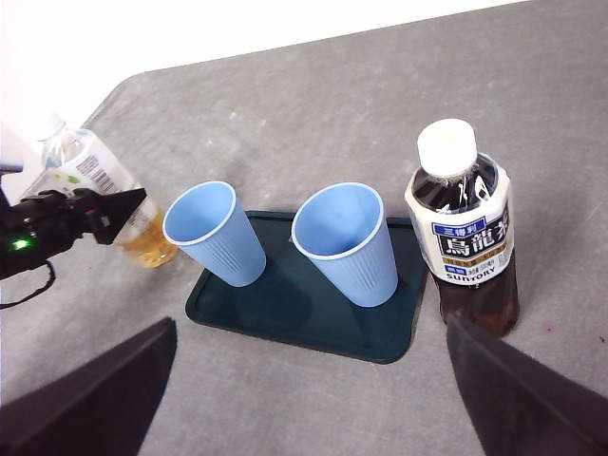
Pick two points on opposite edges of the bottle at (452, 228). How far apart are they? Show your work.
Actual size ≈ 5.8 cm
Edges: (415, 231), (512, 225)
Apparent size = √((512 - 415)² + (231 - 225)²) = 97 px
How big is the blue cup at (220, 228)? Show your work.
Actual size ≈ 11.9 cm
Edges: (177, 197), (265, 261)
Apparent size = √((265 - 177)² + (261 - 197)²) = 109 px
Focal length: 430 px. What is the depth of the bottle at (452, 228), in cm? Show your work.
Depth = focal length × actual size / apparent size = 430 × 5.8 / 97 = 25.7 cm
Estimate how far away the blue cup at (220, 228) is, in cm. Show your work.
Depth = focal length × actual size / apparent size = 430 × 11.9 / 109 = 46.9 cm
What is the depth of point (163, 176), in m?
0.698
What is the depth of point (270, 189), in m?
0.586
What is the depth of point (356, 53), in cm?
71.7
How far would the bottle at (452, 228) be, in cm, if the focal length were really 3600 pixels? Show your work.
Depth = focal length × actual size / apparent size = 3600 × 5.8 / 97 = 215.3 cm
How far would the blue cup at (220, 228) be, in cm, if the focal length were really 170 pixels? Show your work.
Depth = focal length × actual size / apparent size = 170 × 11.9 / 109 = 18.6 cm
